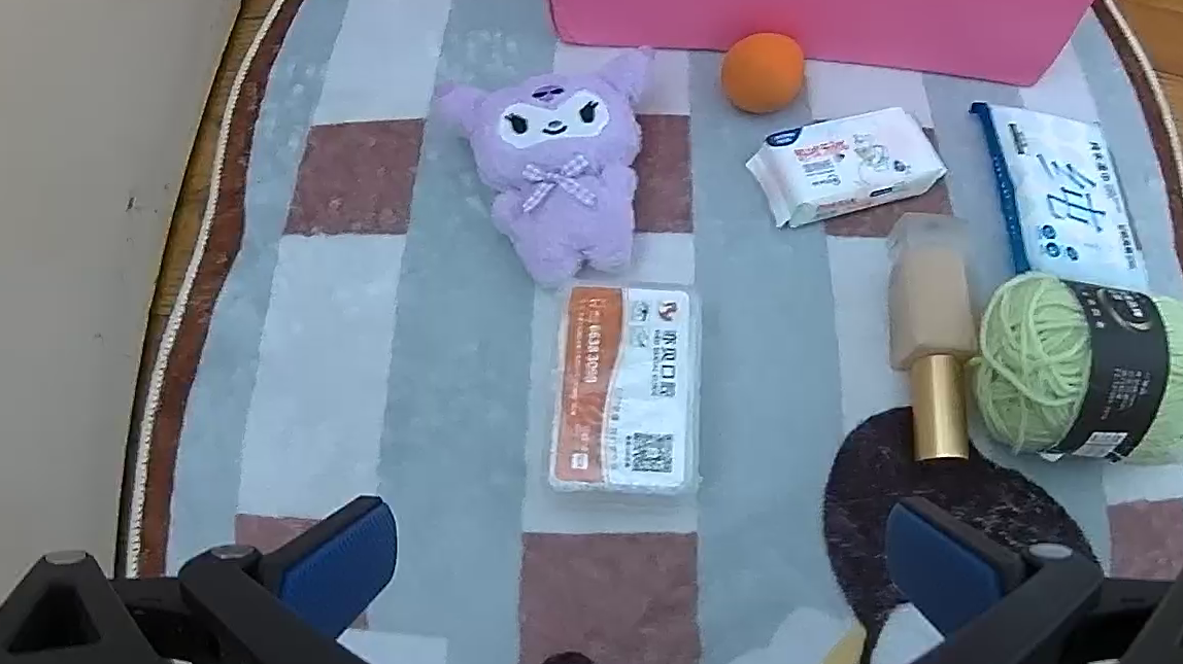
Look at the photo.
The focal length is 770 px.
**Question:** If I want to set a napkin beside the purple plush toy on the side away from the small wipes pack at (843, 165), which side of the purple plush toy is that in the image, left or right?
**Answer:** left

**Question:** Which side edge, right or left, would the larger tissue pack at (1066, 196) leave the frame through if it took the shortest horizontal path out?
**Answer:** right

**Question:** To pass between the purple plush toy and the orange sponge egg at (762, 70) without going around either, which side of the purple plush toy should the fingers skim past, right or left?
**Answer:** right

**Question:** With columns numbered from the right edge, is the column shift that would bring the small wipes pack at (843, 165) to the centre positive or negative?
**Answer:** positive

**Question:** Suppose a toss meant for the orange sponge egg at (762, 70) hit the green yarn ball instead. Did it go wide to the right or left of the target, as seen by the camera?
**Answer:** right

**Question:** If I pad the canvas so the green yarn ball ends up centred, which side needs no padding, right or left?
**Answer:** left

